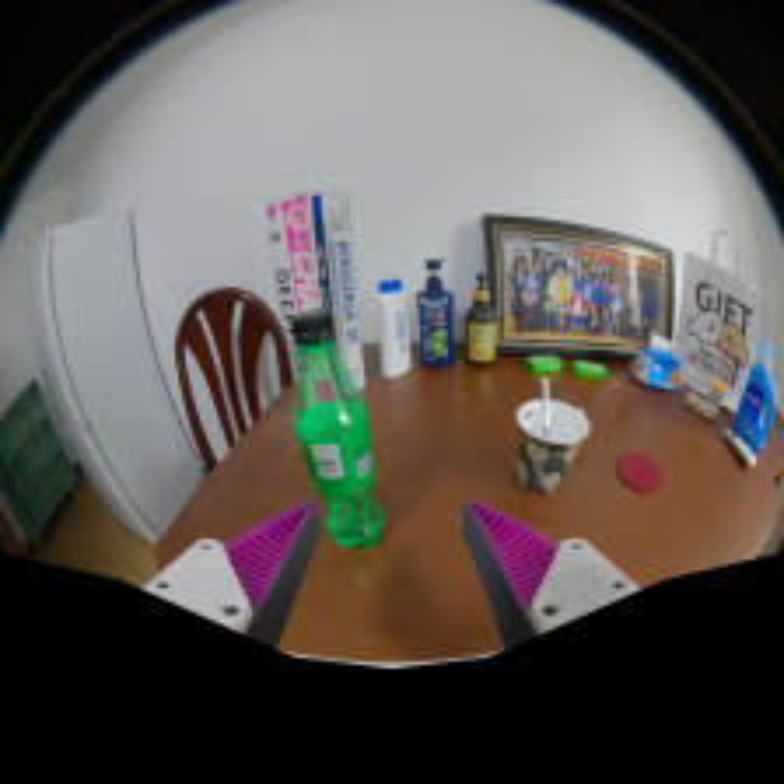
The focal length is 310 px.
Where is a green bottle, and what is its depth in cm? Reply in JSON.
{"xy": [330, 414], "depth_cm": 22.3}
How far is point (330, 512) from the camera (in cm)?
28.2
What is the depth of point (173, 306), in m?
0.90
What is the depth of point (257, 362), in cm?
81.3
